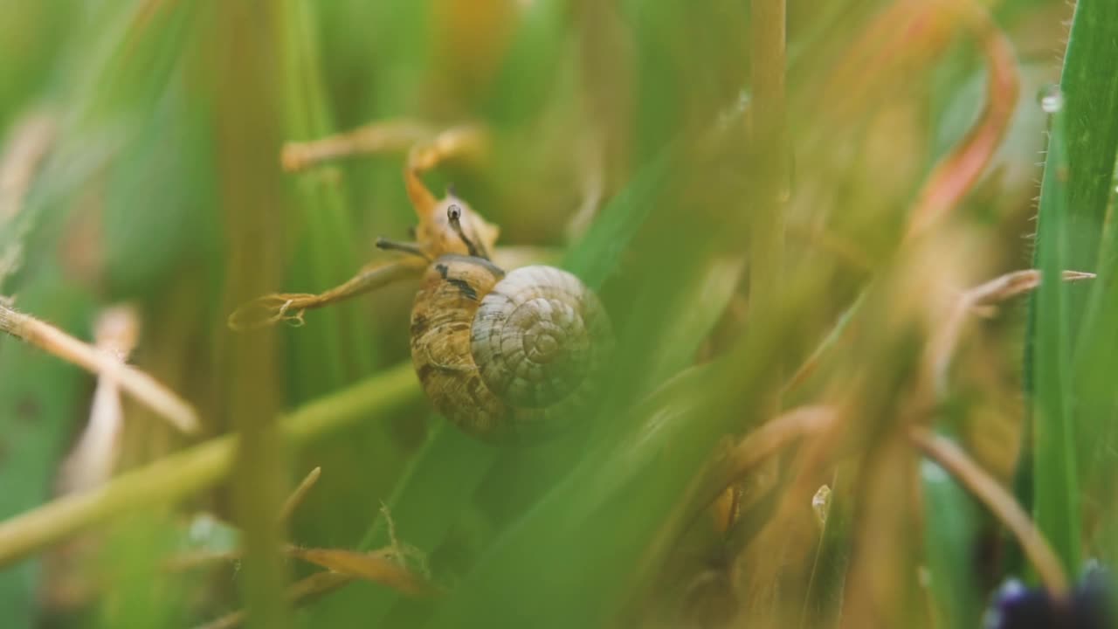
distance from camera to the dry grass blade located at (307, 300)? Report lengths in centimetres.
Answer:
9.1
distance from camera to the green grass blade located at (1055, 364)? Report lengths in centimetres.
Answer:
7.4
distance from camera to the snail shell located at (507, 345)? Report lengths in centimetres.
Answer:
8.9
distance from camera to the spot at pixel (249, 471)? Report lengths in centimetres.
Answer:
6.4
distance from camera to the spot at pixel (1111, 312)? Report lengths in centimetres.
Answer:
8.0
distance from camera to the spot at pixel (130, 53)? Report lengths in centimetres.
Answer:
12.0
